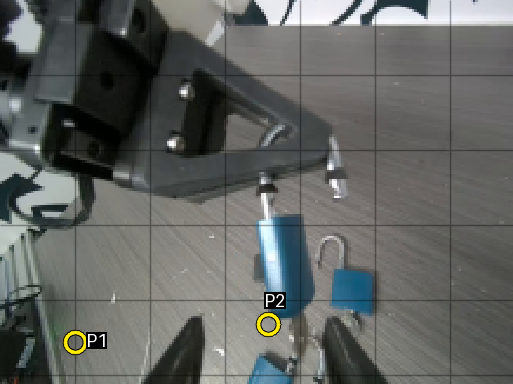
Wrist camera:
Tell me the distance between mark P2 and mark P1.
12.1 inches
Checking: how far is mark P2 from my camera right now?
10.5 inches
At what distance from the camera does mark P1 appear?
14.8 inches
